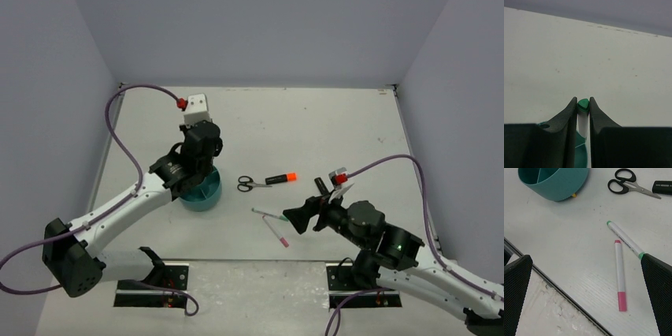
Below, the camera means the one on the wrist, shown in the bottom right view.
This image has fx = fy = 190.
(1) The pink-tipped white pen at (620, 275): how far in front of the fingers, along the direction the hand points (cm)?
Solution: 6.8 centimeters
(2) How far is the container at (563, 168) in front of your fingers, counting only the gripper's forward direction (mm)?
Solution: 245 millimeters
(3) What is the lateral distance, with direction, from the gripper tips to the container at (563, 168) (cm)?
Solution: 4.7 centimeters left
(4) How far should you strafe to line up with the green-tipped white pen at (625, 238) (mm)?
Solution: 68 millimeters right
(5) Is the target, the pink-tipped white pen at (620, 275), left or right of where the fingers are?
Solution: right
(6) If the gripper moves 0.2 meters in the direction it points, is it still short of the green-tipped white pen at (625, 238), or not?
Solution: no
